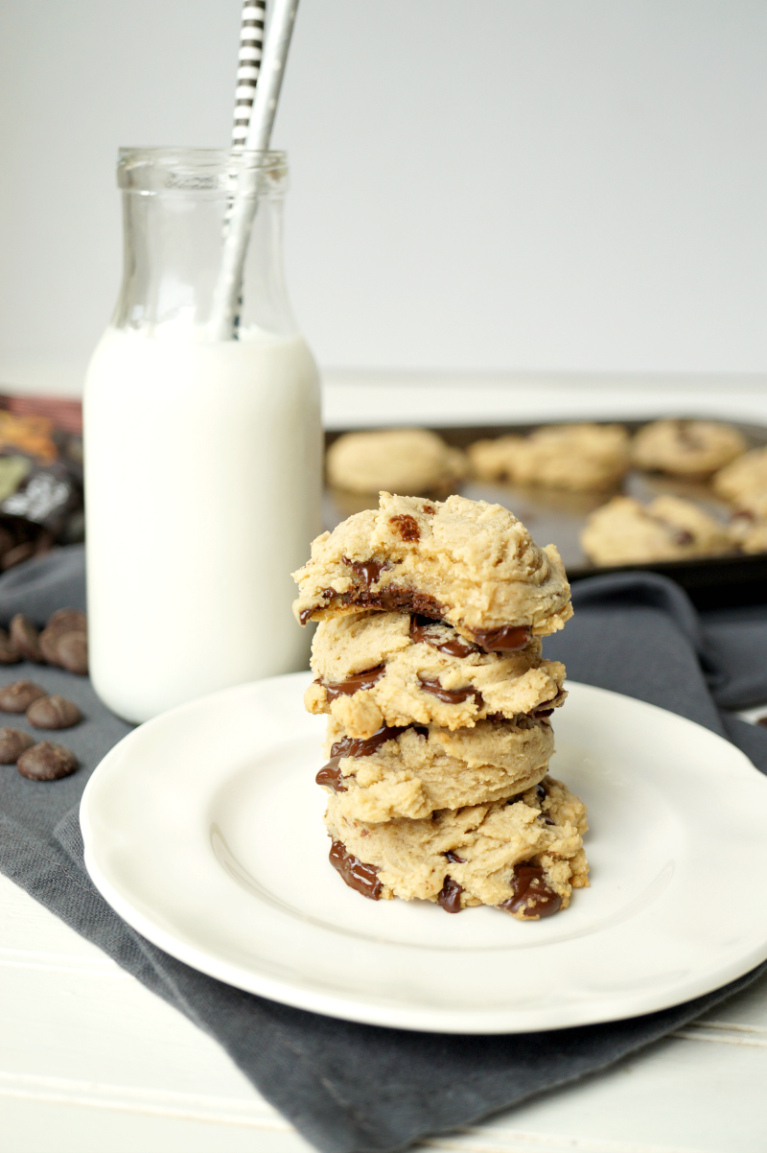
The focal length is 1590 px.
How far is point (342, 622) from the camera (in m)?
0.361
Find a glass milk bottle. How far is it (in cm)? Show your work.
Pixel: (195, 444)
Endpoints: (190, 697), (204, 153)
Apparent span = sqrt((204 - 190)^2 + (697 - 153)^2) = 544 px
Real span ≈ 14.3 cm
Depth = focal length * real span / apparent span = 1590 * 14.3 / 544 = 41.8 cm
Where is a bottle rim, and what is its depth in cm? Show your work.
Pixel: (199, 170)
Endpoints: (118, 169), (287, 170)
Apparent span = sqrt((287 - 118)^2 + (170 - 169)^2) = 169 px
Real span ≈ 4.3 cm
Depth = focal length * real span / apparent span = 1590 * 4.3 / 169 = 40.5 cm
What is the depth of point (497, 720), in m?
0.349
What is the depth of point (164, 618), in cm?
42.7
